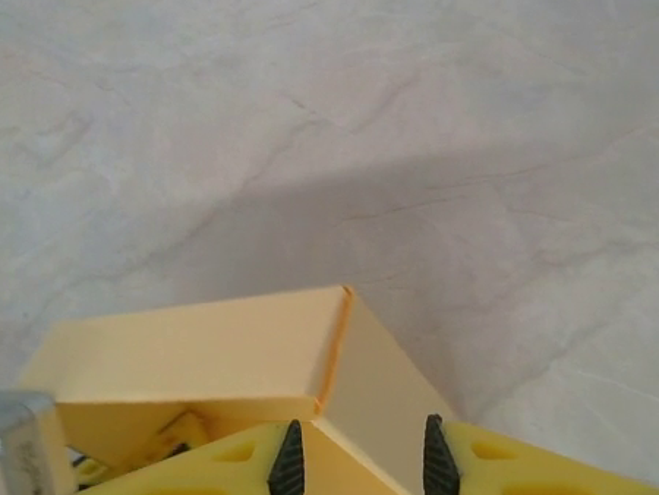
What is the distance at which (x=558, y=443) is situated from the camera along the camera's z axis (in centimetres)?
21.4

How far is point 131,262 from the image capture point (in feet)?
1.21

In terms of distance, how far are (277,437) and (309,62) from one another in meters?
0.26

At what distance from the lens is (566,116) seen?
0.23 m

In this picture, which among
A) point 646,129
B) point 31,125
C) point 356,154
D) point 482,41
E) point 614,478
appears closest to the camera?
point 614,478

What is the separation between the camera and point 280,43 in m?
0.33

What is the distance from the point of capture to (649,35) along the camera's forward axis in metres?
0.22

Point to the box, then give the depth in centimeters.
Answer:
[214, 359], 18.1 centimeters

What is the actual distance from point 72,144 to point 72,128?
1.3cm

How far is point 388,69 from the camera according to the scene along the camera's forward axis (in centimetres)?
28.3

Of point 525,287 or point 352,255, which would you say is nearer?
point 525,287

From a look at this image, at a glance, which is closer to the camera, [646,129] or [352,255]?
[646,129]

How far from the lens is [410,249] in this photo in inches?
10.26

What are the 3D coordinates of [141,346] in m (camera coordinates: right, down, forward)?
(-0.066, 0.035, 0.206)

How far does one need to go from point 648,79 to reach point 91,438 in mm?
255

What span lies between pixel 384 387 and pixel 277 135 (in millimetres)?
178

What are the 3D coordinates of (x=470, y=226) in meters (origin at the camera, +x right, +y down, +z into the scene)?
(0.061, -0.009, 0.246)

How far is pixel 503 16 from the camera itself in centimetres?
25.3
